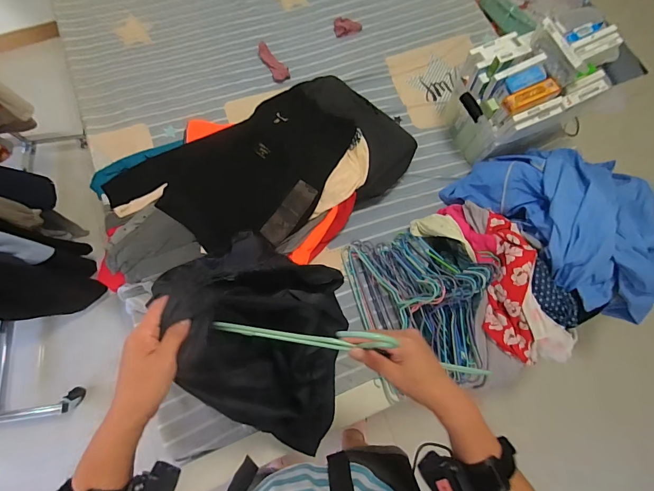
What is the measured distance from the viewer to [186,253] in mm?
1025

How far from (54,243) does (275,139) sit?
2.632 ft

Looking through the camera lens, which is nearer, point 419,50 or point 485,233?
point 485,233

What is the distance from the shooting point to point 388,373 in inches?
16.53

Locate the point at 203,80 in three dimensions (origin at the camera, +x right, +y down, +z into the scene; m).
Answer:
(-0.431, -0.573, 1.256)

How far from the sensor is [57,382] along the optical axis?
140.0 cm

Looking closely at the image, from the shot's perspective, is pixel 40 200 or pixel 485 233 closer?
pixel 485 233

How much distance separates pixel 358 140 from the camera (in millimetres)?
1070

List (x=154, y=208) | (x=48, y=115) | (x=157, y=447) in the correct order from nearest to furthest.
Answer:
(x=157, y=447), (x=154, y=208), (x=48, y=115)

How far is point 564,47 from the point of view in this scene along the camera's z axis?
34.36 inches

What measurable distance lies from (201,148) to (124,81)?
0.42 metres

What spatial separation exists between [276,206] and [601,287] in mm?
879

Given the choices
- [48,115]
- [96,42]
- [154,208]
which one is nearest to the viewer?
[154,208]

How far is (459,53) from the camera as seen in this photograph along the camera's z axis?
1.30 meters

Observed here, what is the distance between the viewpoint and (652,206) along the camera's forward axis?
92.7 centimetres

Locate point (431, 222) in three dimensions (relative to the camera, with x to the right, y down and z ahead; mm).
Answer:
(295, -65, 1024)

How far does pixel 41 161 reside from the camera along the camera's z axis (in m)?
1.57

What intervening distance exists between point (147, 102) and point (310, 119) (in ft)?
1.95

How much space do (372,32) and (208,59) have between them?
60.5cm

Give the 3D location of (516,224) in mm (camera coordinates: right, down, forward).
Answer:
(515, -58, 981)

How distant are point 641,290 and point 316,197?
87.4 centimetres

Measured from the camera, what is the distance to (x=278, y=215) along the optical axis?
1.00 meters

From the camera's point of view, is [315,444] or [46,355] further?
[46,355]
